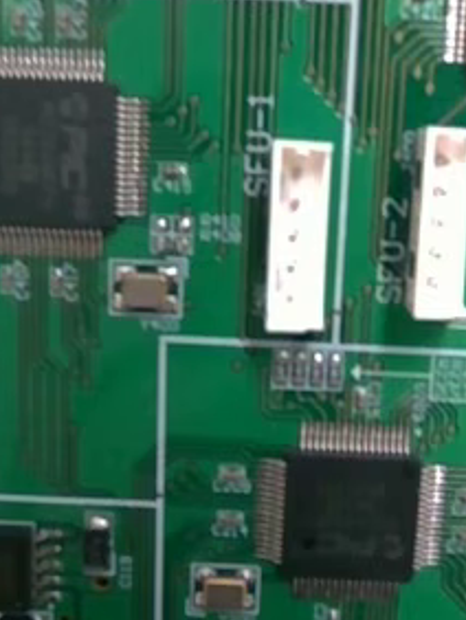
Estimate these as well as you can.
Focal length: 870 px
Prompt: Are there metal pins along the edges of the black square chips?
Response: Yes, there are.

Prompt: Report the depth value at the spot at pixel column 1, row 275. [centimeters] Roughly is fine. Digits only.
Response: 6

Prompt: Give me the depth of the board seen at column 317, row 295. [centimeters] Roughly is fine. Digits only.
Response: 6

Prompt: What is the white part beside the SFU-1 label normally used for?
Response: Plugging in a cable

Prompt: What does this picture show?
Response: It is a slightly blurry close-up of a green circuit board with black chips, white connectors, small electronic parts and white printed lines and labels.

